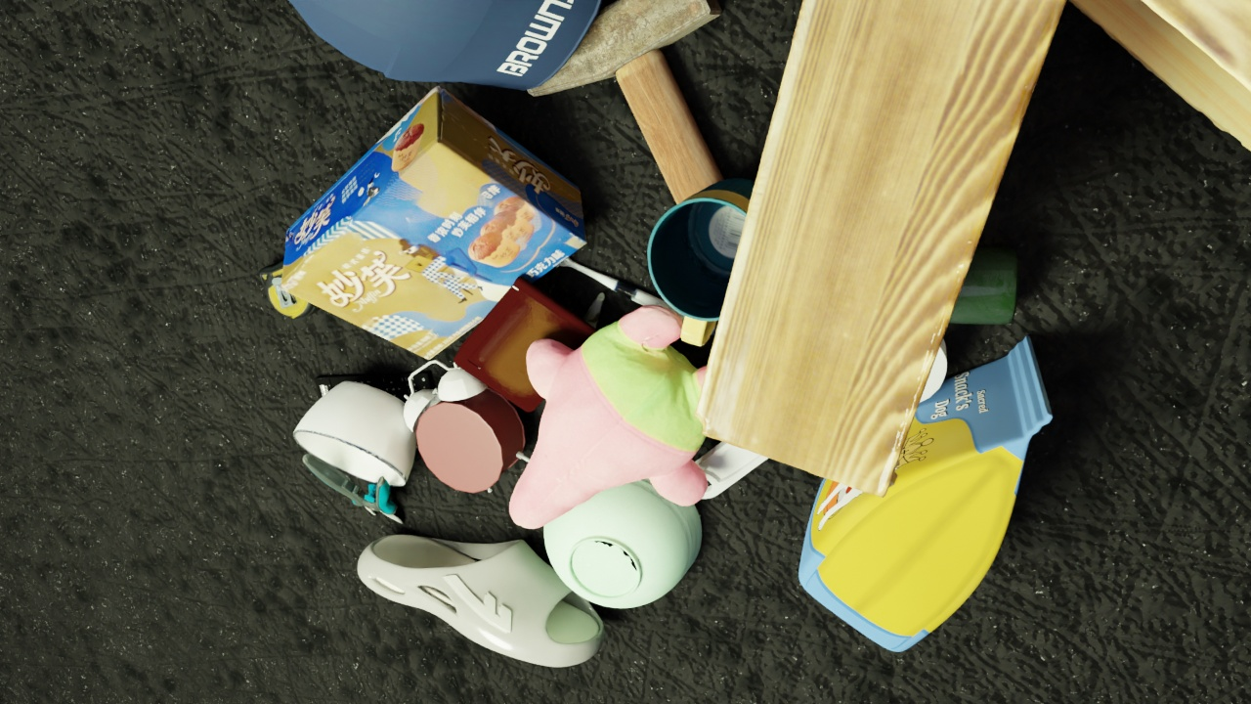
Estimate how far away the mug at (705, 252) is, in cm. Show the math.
Opposite edges: (727, 178), (684, 342)
Real span parallel to the image plane ≈ 12.1 cm
Apparent span = sqrt((727 - 684)^2 + (342 - 178)^2) = 170 px
Focal length ≈ 900 px
Depth = focal length * real span / apparent span = 900 * 12.1 / 170 = 64.1 cm
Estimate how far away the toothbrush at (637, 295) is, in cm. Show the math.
Opposite edges: (559, 265), (714, 331)
Real span parallel to the image plane ≈ 14.4 cm
Apparent span = sqrt((714 - 559)^2 + (331 - 265)^2) = 168 px
Depth = focal length * real span / apparent span = 900 * 14.4 / 168 = 77.1 cm
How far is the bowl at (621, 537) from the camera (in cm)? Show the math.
Opposite edges: (544, 544), (701, 544)
Real span parallel to the image plane ≈ 14.3 cm
Apparent span = 701 - 544 = 157 px
Depth = focal length * real span / apparent span = 900 * 14.3 / 157 = 82.0 cm
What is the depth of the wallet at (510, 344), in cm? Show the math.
Opposite edges: (554, 301), (490, 389)
Real span parallel to the image plane ≈ 9.4 cm
Apparent span = sqrt((554 - 490)^2 + (389 - 301)^2) = 109 px
Depth = focal length * real span / apparent span = 900 * 9.4 / 109 = 77.6 cm
